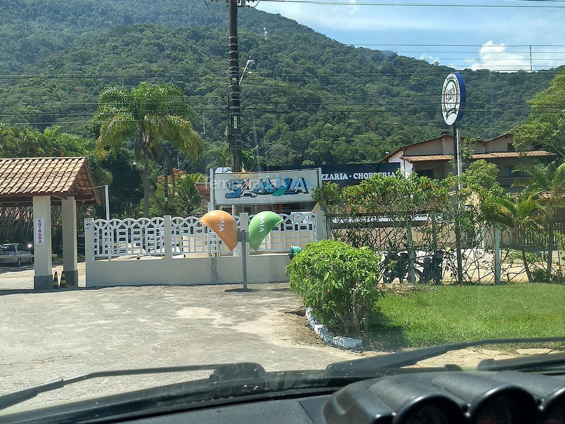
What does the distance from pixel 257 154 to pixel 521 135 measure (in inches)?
730

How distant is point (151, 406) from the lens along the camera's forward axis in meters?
2.37

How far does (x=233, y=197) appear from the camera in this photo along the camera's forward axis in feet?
62.3

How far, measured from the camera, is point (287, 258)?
1708 cm

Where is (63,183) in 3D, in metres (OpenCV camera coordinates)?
(-5.96, -0.78, 16.82)

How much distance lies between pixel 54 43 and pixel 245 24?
25.3 metres

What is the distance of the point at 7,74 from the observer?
60739 mm

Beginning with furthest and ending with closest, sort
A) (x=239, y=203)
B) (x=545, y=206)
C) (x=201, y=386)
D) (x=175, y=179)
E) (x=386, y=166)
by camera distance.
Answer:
(x=175, y=179), (x=386, y=166), (x=239, y=203), (x=545, y=206), (x=201, y=386)

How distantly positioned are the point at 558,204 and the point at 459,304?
5.68 metres

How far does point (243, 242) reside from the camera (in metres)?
15.7

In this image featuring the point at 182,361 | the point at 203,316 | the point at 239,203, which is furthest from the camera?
the point at 239,203

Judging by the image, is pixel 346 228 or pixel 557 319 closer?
pixel 557 319

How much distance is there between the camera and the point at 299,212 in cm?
1704

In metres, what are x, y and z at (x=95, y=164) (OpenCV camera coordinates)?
(-12.64, -3.20, 41.77)

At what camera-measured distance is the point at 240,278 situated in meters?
17.0

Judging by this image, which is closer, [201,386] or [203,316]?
[201,386]

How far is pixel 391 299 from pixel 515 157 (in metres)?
35.7

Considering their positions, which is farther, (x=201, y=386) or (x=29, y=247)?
(x=29, y=247)

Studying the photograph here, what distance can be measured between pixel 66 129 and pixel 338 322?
142 feet

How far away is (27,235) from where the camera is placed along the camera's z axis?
39.0 meters

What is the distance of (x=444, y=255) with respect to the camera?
49.5ft

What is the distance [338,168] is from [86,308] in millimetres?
23830

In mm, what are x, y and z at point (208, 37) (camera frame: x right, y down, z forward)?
(-6504, -15351, 54855)
